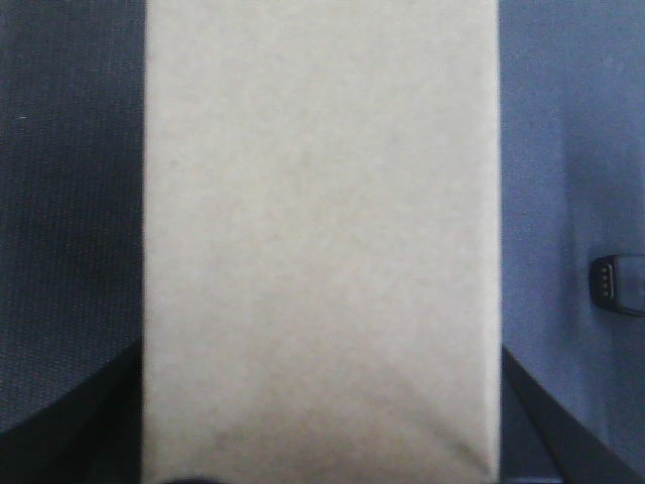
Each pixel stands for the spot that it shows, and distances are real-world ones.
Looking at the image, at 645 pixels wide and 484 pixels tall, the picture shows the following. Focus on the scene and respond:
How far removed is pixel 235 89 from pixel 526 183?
23.8 cm

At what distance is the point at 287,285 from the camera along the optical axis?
0.239 feet

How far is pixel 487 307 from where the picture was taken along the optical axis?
0.071 m

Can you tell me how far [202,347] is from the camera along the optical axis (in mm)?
72

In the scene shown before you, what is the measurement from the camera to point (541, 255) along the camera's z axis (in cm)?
27.5

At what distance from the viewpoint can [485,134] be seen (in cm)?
7.3

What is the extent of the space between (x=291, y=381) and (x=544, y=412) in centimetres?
3.9

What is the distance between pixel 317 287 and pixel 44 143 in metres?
0.163

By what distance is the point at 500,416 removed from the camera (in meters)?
0.076

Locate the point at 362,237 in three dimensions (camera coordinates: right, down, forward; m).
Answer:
(0.007, 0.003, 0.073)

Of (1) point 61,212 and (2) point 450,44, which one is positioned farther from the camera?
(1) point 61,212

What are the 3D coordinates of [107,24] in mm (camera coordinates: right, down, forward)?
(-84, -80, 205)

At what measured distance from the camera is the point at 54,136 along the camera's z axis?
0.635 ft

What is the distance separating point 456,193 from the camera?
0.239 feet

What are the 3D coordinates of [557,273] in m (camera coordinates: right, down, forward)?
(0.136, 0.030, 0.278)

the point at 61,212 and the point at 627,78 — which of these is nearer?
the point at 61,212

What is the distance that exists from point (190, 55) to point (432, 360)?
5.8 cm

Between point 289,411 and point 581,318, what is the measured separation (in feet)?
0.869

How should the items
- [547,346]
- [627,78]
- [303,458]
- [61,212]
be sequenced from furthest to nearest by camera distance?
[627,78]
[547,346]
[61,212]
[303,458]

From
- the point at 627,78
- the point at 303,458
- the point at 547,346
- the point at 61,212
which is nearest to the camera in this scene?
the point at 303,458

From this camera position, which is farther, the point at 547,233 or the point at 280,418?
the point at 547,233

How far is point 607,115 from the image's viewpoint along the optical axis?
0.311 metres

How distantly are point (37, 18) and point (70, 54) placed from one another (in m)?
0.019
